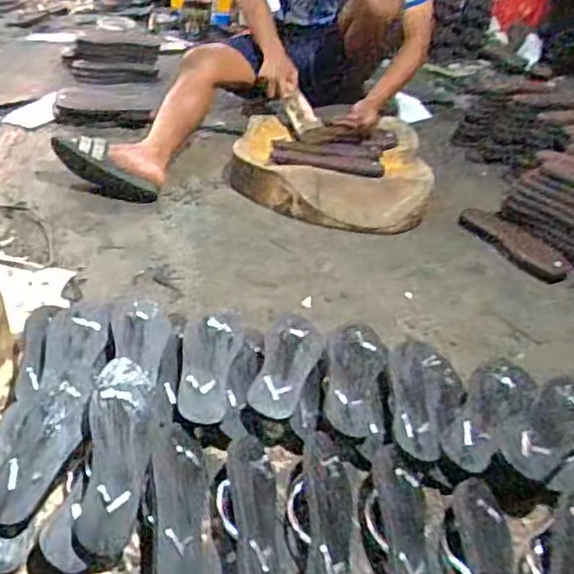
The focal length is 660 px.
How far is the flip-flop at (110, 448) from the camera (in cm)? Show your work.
Endpoints: (128, 357), (101, 558)
Actual size ≈ 26.8 cm
Size in the image = √((128 - 101)² + (558 - 357)²) = 203 px
Distance from the camera = focal length × actual size / size in the image = 660 × 26.8 / 203 = 87.1 cm
